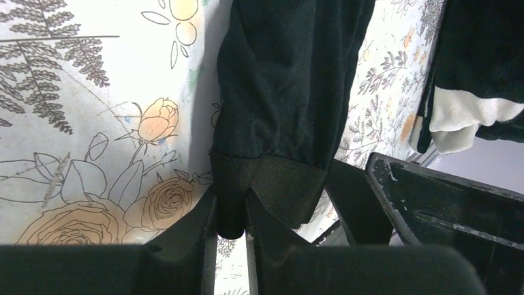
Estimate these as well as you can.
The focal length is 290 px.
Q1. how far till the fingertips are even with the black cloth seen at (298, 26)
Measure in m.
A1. 0.046

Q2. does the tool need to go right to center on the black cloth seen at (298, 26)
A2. Yes

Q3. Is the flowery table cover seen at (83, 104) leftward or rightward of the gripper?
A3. left

